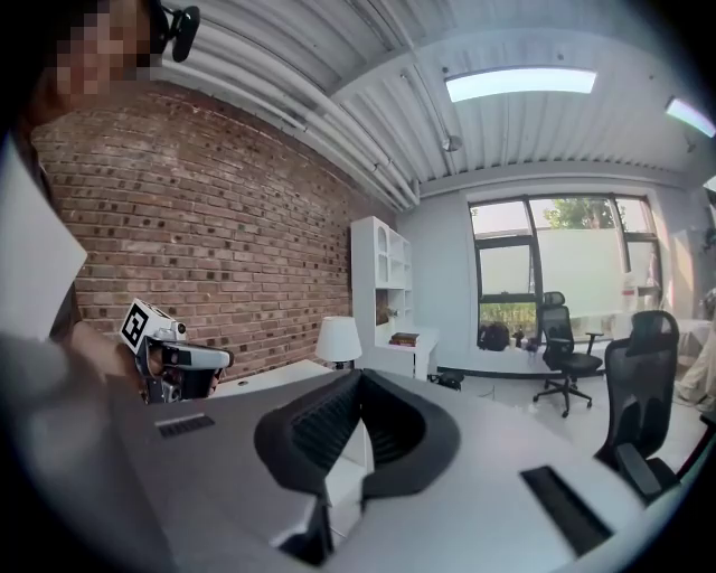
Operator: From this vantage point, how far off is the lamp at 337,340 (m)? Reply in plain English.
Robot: It's roughly 0.69 metres from the lens.
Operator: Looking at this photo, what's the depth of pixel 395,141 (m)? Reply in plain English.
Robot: Pixel 395,141 sits about 1.56 metres away.
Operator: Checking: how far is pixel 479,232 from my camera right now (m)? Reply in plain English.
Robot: Maybe 2.21 metres.
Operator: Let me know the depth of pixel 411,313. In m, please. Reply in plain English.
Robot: 2.24 metres or so.
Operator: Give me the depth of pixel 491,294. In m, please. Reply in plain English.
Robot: I'd say 2.10 metres.
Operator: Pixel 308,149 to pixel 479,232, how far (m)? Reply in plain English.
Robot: Best guess: 2.52 metres.
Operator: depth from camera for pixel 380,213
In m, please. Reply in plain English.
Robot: I'd estimate 2.28 metres.
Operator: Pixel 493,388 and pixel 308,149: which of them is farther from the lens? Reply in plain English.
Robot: That would be pixel 493,388.
